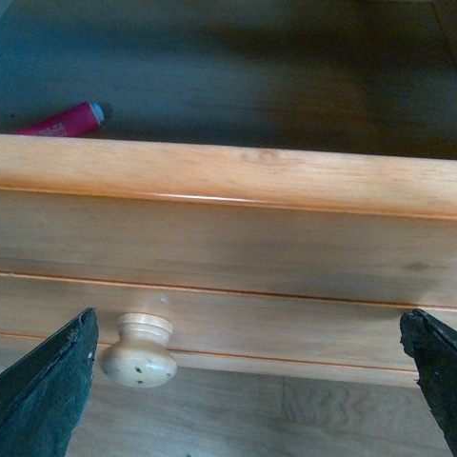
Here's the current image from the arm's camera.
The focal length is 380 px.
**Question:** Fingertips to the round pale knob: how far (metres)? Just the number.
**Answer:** 0.030

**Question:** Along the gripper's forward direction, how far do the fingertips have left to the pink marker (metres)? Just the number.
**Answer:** 0.151

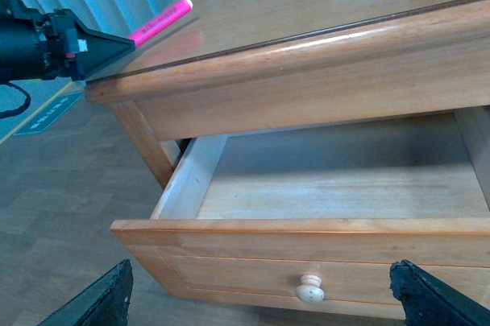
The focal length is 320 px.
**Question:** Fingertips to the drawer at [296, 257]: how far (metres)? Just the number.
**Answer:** 0.173

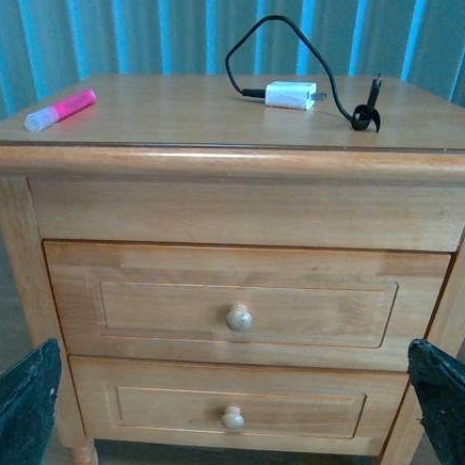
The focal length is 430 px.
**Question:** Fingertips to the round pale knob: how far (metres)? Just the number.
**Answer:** 0.300

